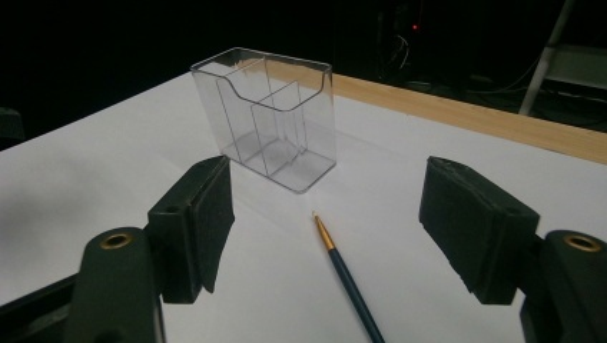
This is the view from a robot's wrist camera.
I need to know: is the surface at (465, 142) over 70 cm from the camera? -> No
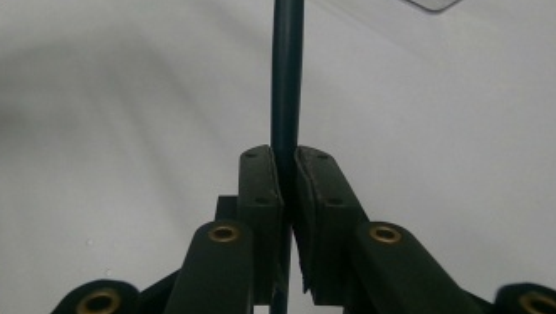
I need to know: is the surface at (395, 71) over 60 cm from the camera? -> No
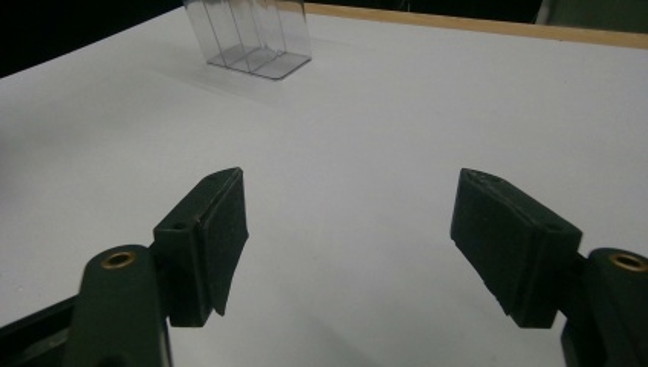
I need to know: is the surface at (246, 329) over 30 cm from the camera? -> No
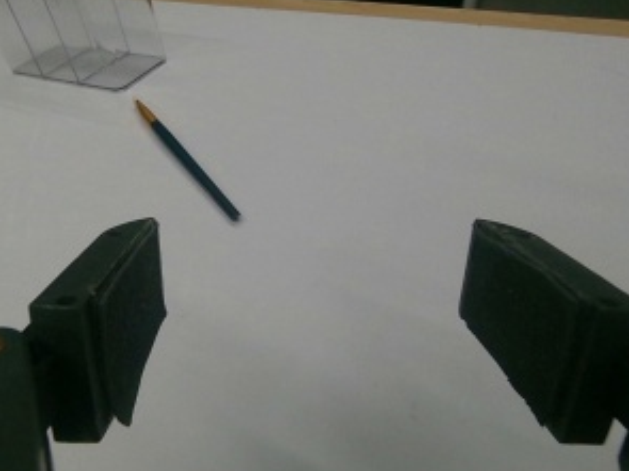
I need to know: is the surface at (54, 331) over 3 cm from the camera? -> Yes
